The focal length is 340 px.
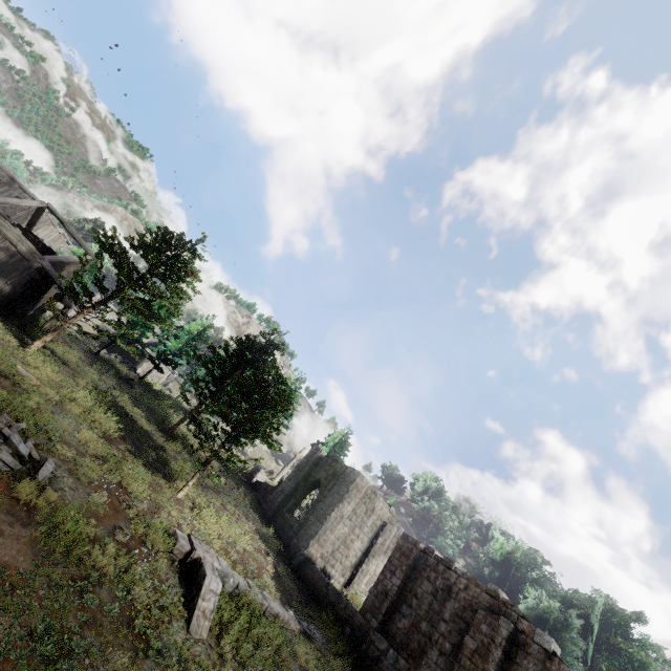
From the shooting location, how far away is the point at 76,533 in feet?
27.4

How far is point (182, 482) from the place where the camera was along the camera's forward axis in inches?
647

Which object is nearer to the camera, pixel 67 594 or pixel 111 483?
pixel 67 594

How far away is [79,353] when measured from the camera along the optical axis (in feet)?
86.5

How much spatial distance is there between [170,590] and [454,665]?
36.8 ft

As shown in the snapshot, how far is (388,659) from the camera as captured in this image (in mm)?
14484

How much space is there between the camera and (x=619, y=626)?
40031mm

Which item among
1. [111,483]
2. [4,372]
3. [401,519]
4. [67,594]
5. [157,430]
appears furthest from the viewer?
[401,519]

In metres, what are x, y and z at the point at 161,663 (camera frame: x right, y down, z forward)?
(-3.99, 7.54, 7.72)

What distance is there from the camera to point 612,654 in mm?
38625

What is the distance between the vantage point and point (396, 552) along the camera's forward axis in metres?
17.8

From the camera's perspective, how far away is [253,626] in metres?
11.4

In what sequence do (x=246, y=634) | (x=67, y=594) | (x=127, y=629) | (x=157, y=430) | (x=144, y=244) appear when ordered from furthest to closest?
1. (x=157, y=430)
2. (x=144, y=244)
3. (x=246, y=634)
4. (x=127, y=629)
5. (x=67, y=594)

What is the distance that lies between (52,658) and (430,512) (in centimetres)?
7580

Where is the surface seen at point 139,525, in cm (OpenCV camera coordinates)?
(-644, 627, 1105)

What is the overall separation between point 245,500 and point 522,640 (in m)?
16.7

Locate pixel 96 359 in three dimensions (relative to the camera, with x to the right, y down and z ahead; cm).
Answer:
(-2147, 212, 3020)

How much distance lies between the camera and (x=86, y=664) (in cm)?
649

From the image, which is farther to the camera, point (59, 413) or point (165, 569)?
point (59, 413)

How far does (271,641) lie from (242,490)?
46.4ft

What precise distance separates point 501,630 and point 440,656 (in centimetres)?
283

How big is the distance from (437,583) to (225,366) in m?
18.3

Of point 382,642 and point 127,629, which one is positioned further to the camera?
point 382,642
